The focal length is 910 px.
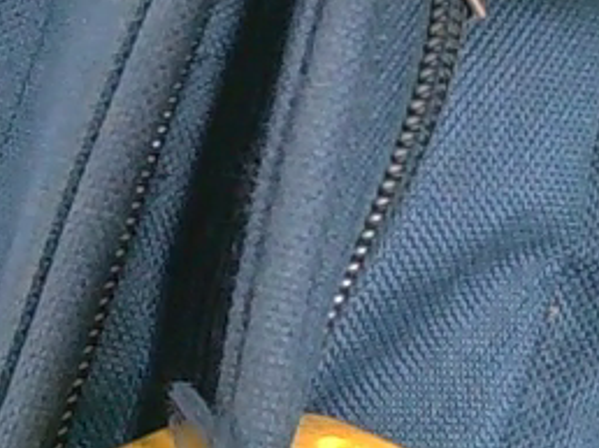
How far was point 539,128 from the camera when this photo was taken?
100mm

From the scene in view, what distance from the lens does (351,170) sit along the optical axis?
87 mm

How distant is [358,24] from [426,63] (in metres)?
0.01

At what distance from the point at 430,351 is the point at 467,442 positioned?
10mm

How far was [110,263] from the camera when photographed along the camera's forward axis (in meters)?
0.09

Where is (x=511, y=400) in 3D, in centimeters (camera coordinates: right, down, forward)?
(2.3, 1.9, 10.1)

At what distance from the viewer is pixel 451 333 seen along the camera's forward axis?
0.10 meters

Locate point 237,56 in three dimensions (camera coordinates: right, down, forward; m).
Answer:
(-0.006, -0.017, 0.092)

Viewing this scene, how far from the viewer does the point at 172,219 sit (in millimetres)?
91

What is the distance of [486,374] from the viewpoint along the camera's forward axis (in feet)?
0.33

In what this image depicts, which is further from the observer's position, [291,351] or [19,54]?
[19,54]

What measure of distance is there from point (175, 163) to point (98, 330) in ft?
0.06

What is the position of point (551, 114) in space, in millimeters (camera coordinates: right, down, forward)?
(28, -12, 101)

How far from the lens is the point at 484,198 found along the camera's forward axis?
0.10m

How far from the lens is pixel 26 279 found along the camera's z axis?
86mm

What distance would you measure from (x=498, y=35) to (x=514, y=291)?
2.8 cm

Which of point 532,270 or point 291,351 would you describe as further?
point 532,270

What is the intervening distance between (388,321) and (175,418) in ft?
0.08

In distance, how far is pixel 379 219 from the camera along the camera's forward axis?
9.2 cm

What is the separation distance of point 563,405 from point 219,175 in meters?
0.05
